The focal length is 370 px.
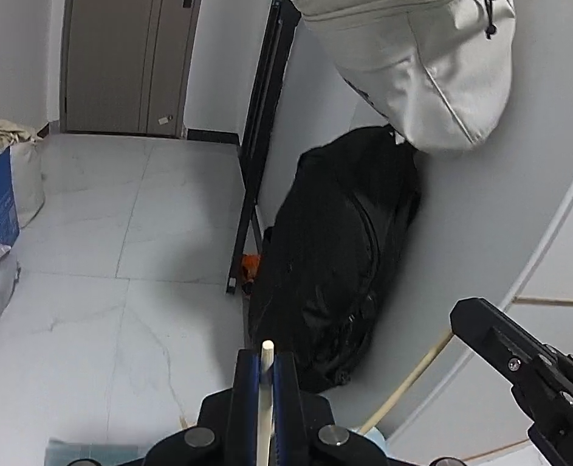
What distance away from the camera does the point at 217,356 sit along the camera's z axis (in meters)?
1.029

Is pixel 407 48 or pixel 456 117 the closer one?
pixel 407 48

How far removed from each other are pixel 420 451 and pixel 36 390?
3.020 feet

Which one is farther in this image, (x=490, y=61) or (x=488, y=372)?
(x=488, y=372)

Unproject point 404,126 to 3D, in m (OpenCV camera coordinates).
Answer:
(0.124, -0.114, 0.372)

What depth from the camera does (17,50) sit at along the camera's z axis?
137.7 cm

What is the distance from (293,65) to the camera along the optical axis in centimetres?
124.4

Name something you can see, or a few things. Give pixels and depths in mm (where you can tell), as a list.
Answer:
- hanging white bag [420, 39]: 301 mm
- black backpack [336, 271]: 484 mm
- pale wooden chopstick [263, 441]
- blue checked cloth [75, 452]

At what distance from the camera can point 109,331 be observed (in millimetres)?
995

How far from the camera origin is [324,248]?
0.503m

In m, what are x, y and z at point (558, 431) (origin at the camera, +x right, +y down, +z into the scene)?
(0.085, 0.057, 0.080)

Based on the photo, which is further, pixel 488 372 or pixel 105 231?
pixel 105 231

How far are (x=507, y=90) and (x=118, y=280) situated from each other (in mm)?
1213

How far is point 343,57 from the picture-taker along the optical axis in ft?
1.122

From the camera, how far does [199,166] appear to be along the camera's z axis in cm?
207.0

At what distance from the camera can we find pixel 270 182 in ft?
4.608

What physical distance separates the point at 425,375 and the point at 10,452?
905 millimetres

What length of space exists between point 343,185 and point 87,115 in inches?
89.74
